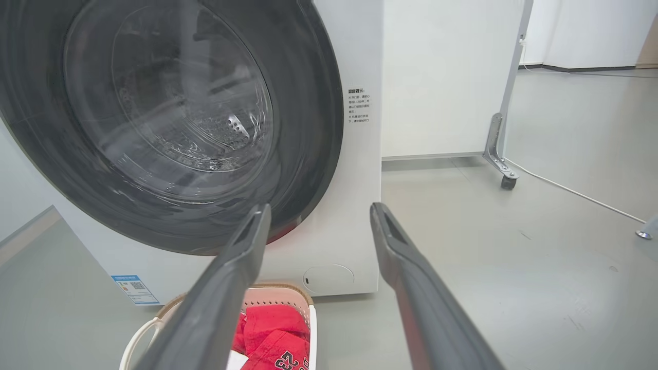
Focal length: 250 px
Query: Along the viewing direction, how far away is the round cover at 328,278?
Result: It's roughly 572 mm from the lens.
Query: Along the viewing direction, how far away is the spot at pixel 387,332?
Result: It's roughly 553 mm from the lens.
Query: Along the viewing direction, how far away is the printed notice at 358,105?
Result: It's roughly 368 mm from the lens.
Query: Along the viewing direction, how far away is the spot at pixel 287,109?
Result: It's roughly 357 mm from the lens.
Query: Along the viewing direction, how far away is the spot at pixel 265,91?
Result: It's roughly 356 mm from the lens.
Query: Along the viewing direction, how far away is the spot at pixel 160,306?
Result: It's roughly 662 mm from the lens.
